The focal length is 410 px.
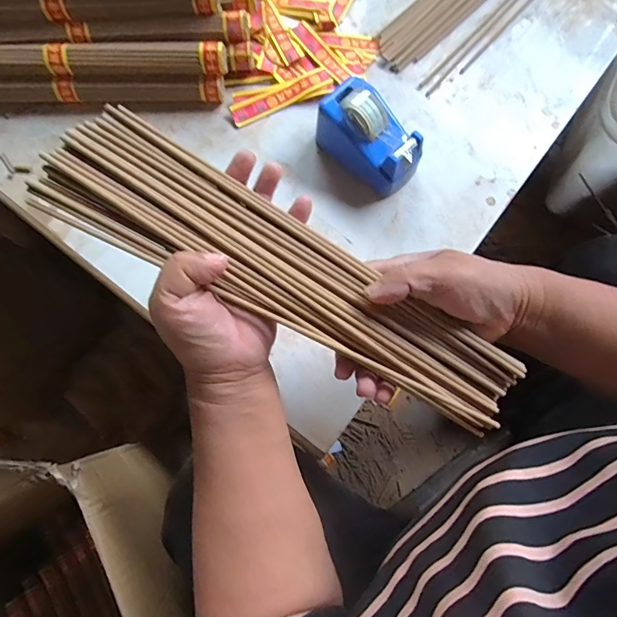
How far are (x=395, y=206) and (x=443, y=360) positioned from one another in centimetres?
18.4

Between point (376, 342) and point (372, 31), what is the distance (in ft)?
1.214

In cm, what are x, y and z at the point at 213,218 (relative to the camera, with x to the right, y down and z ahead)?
(-6.0, -5.6, 25.7)

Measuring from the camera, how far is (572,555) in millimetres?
188

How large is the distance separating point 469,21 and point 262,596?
1.861 ft

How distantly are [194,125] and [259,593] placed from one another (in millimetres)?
411

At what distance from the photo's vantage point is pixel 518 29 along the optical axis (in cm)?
44.4

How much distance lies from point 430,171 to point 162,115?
11.09 inches

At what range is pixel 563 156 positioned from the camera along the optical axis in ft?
2.765

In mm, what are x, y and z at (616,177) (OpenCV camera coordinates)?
(498, -213, 663)

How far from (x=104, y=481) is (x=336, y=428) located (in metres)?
0.225

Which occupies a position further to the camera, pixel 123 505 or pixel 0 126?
pixel 0 126

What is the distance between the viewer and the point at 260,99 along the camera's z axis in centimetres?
41.9

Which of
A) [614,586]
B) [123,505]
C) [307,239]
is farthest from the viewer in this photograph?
[123,505]

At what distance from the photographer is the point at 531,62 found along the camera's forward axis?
42.9 cm

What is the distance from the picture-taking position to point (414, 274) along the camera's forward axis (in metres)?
0.249

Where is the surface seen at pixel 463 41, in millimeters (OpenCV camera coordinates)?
(168, -289, 443)

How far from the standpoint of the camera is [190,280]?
9.05 inches

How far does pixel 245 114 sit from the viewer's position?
0.420 meters

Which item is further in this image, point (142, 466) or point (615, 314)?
point (142, 466)

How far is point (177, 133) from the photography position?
0.421 m

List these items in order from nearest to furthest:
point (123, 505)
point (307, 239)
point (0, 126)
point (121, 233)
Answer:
point (121, 233) < point (307, 239) < point (123, 505) < point (0, 126)

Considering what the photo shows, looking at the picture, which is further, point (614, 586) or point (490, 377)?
point (490, 377)
